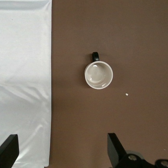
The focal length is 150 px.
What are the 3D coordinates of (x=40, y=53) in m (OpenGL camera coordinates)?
(-0.167, 0.118, -0.571)

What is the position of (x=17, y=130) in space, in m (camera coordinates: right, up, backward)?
(-0.276, -0.196, -0.616)

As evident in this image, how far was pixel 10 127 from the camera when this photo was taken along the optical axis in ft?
2.01

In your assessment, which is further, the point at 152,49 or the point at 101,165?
the point at 101,165

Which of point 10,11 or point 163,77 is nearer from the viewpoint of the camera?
point 10,11

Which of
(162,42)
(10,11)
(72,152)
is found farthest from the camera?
(72,152)

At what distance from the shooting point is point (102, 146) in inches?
25.56

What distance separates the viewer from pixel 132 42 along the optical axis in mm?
585

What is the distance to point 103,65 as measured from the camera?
571 millimetres

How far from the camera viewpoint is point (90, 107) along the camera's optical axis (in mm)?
619

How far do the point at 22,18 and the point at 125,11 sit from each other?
1.253 ft

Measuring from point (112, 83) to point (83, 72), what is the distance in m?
0.12

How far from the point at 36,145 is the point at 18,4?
563mm

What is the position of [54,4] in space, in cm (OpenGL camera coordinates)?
(-10.8, 29.2, -54.5)

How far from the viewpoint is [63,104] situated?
610mm

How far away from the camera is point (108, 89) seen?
2.006ft

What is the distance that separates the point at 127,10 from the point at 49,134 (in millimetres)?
571

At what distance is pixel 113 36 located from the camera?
0.58 meters

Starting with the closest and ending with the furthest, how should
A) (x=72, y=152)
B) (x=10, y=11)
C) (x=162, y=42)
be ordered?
(x=10, y=11), (x=162, y=42), (x=72, y=152)

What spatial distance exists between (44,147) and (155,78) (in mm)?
532

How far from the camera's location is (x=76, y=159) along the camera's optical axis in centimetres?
65.3

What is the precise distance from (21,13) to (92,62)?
32.0 centimetres
